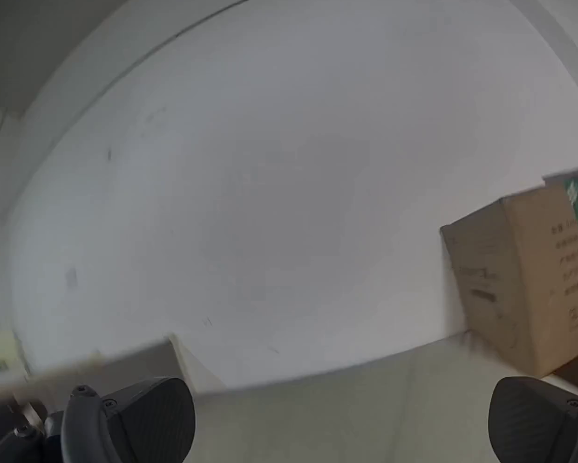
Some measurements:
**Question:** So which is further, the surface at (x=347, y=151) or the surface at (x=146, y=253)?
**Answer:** the surface at (x=146, y=253)

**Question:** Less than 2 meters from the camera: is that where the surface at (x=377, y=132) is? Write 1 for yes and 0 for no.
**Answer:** 1

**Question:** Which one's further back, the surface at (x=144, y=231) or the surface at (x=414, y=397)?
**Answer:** the surface at (x=144, y=231)

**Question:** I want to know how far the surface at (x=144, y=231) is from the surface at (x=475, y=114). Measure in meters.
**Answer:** approximately 2.02 meters

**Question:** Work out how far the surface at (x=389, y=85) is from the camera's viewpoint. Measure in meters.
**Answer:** approximately 1.22 meters

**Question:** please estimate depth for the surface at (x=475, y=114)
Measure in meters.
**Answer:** approximately 1.05 meters

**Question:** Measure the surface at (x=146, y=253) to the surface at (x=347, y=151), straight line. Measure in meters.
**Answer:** approximately 1.32 meters

